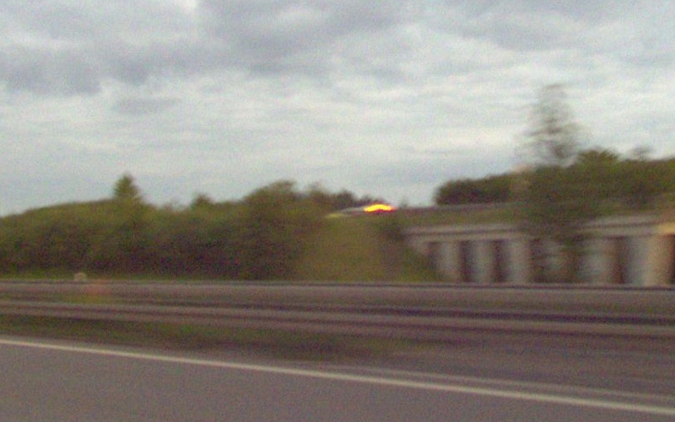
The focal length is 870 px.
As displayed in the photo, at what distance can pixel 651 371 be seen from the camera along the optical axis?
11.9 meters

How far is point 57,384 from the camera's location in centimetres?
1193

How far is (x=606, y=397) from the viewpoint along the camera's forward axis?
32.4 feet

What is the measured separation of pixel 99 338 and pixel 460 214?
5496 cm

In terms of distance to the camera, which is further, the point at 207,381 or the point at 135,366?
the point at 135,366

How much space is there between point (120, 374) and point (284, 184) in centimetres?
6275

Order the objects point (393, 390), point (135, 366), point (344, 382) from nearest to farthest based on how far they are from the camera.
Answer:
point (393, 390)
point (344, 382)
point (135, 366)

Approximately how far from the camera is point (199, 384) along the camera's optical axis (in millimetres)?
11645

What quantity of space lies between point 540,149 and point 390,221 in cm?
2853

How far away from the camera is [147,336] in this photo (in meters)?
18.3

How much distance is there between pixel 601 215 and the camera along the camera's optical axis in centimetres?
4033

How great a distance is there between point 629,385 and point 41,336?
45.4 ft

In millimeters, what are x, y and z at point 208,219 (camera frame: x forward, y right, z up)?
(73755, -10787, -713)

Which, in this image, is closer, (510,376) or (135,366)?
(510,376)

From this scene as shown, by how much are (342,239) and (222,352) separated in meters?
51.3

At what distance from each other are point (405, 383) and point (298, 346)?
4254 millimetres

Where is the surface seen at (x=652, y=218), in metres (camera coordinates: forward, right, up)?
(50.34, 18.34, -0.43)

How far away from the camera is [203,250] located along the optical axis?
62971 mm

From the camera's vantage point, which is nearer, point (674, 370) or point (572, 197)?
point (674, 370)

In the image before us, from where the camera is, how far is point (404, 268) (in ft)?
215

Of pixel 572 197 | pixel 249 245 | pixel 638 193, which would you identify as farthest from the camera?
pixel 249 245

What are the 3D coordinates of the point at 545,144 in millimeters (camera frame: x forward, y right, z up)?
(41014, 9788, 3044)

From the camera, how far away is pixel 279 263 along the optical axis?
5775 centimetres
